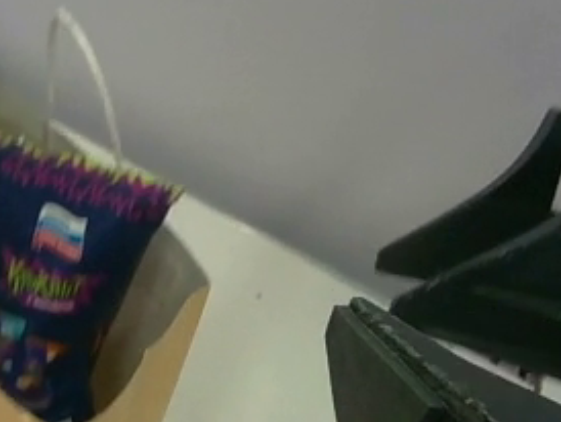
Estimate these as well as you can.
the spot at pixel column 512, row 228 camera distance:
43 centimetres
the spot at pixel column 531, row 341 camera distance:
33 centimetres
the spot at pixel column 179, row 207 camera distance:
83 centimetres
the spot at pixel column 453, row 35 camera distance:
72 centimetres
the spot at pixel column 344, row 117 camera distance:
80 centimetres
